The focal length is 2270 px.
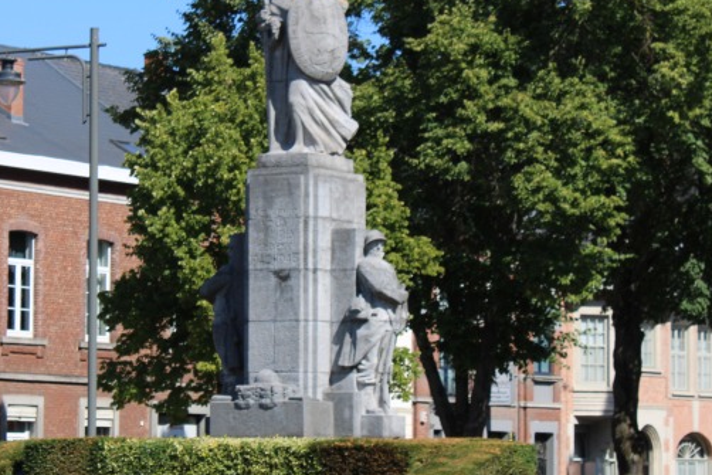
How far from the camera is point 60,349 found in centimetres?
5217

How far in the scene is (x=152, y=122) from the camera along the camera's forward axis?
40462 mm

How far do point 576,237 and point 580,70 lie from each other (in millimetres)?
2844

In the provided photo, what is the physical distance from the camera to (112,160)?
180ft

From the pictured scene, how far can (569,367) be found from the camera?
2387 inches

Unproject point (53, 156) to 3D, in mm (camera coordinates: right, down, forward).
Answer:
(-6927, -1851, 51809)

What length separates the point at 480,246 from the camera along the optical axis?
4065 centimetres

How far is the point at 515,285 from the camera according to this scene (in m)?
41.0

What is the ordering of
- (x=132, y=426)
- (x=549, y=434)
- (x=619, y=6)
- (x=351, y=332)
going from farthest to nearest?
1. (x=549, y=434)
2. (x=132, y=426)
3. (x=619, y=6)
4. (x=351, y=332)

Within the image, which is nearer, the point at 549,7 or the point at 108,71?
the point at 549,7

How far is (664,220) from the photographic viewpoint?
42321 mm

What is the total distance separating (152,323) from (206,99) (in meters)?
4.16

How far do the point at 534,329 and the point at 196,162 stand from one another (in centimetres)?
787

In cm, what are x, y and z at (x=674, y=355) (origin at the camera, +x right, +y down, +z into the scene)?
(1010, 374, 7262)

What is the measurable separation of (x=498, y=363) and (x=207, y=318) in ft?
22.0

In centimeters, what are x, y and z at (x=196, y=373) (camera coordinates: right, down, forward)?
(-272, 233, 3876)

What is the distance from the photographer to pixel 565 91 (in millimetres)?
38148

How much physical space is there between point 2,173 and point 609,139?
57.3ft

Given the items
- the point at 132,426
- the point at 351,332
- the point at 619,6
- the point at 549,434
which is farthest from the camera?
the point at 549,434

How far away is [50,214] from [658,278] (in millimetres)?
15423

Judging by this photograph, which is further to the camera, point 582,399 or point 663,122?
point 582,399

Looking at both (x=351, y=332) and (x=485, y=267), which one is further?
(x=485, y=267)

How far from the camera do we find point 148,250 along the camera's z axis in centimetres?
3901
